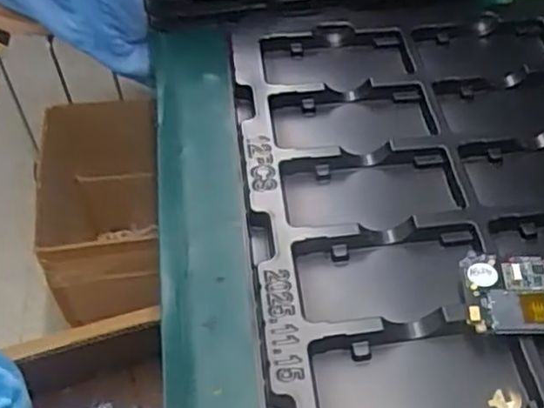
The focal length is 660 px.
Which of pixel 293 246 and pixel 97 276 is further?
pixel 97 276

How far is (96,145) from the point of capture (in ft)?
4.26

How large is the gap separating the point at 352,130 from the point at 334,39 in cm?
11.4

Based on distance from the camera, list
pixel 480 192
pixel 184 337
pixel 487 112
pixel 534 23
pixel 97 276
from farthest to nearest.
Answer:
pixel 97 276
pixel 534 23
pixel 487 112
pixel 480 192
pixel 184 337

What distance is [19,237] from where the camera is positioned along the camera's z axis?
1.78 meters

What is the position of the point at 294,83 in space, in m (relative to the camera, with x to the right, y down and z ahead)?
(0.023, -0.103, 0.597)

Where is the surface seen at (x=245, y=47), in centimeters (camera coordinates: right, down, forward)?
(-2.0, -14.1, 64.1)

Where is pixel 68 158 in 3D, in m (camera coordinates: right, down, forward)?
(-0.365, -0.075, 1.301)

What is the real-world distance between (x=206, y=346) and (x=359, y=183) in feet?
0.60

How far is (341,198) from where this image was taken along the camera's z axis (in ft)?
1.71

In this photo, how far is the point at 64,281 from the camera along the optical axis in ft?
3.39

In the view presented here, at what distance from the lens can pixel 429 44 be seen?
2.104ft

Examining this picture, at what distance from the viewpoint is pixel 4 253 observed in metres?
1.79

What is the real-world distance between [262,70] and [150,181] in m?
0.77

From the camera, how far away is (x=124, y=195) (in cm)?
133.8

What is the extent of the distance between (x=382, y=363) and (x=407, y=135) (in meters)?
0.25

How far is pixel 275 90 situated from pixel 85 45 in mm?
696

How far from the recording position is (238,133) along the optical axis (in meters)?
0.57

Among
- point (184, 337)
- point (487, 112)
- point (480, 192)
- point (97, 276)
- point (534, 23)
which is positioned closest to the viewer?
point (184, 337)

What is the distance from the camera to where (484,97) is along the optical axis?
0.59 metres

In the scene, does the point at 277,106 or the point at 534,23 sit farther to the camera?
the point at 534,23

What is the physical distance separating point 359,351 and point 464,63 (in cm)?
33.7

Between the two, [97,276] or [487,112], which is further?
[97,276]
